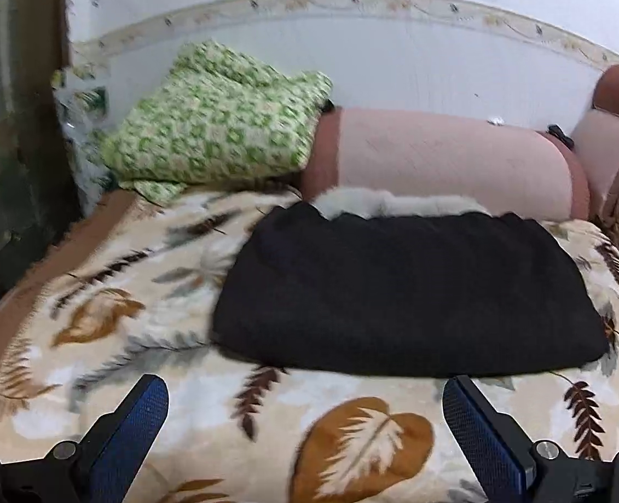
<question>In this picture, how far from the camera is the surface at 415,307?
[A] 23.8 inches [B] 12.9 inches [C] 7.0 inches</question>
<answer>B</answer>
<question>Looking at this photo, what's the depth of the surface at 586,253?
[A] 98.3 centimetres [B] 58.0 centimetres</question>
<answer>B</answer>
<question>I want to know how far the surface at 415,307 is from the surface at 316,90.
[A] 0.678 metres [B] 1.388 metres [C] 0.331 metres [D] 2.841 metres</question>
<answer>A</answer>
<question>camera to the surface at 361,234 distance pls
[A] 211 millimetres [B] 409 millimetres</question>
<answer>B</answer>
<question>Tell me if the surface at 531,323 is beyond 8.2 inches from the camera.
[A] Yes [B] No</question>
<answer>A</answer>
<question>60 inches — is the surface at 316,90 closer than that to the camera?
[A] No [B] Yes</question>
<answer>B</answer>
